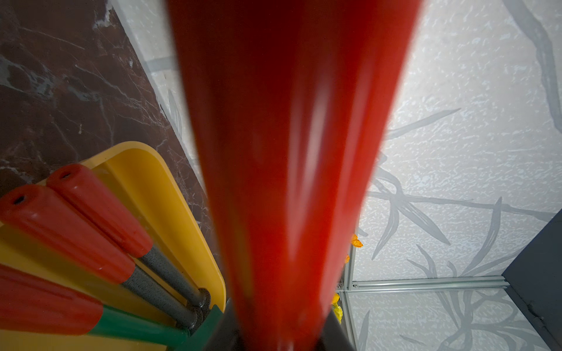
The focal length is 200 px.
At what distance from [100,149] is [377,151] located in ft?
1.06

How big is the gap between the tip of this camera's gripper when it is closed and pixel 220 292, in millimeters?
369

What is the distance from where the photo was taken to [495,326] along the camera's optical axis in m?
0.65

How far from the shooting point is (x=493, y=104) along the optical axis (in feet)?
1.29

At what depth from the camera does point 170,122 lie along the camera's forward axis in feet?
1.35

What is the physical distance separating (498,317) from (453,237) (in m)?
0.33

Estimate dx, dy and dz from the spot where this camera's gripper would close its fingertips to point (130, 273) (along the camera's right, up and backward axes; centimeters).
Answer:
(-14.9, -4.1, -10.0)

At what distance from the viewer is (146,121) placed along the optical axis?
0.34 meters

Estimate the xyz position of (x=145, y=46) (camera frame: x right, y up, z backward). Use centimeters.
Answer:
(-24.3, 21.7, -35.5)

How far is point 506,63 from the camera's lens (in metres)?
0.35

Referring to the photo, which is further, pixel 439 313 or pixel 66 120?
pixel 439 313

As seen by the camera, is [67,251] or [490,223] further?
[490,223]

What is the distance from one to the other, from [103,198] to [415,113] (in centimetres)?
51.7

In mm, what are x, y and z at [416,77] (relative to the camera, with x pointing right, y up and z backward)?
(259, 174, -374)

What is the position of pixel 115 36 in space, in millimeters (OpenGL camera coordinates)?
(-244, 192, -291)

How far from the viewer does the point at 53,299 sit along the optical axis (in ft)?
0.42

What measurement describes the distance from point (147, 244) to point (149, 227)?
11.0 cm

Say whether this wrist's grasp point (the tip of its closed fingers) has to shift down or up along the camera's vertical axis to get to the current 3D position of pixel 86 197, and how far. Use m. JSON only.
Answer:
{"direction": "up", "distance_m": 0.034}

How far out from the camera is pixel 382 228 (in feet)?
2.03

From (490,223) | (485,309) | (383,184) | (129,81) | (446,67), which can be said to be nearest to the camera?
(129,81)

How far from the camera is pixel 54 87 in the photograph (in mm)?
212

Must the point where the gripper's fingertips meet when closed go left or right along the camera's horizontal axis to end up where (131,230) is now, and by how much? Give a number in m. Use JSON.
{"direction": "left", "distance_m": 0.144}

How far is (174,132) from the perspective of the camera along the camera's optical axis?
0.40m

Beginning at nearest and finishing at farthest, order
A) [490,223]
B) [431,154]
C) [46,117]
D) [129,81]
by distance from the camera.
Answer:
[46,117], [129,81], [431,154], [490,223]

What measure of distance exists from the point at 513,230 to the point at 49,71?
105.8cm

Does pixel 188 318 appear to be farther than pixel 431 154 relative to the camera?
No

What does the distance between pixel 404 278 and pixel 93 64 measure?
1030 millimetres
